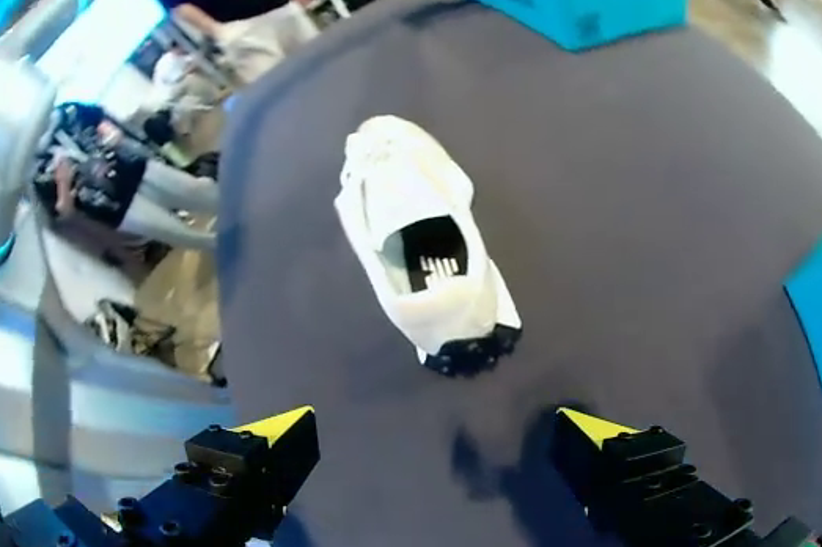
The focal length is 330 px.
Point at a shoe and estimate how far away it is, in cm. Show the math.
Position in the image: (403, 205)
Edges: (367, 274), (474, 221)
Span in the image = sqrt((474 - 367)**2 + (274 - 221)**2) = 119 px
Physical span ~ 8.4 cm
Distance = focal length * physical span / span in the image = 330 * 8.4 / 119 = 23.3 cm
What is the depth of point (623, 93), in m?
0.31
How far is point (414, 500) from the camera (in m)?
0.26
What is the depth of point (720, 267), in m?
0.23
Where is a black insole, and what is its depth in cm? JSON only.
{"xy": [434, 244], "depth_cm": 28.5}
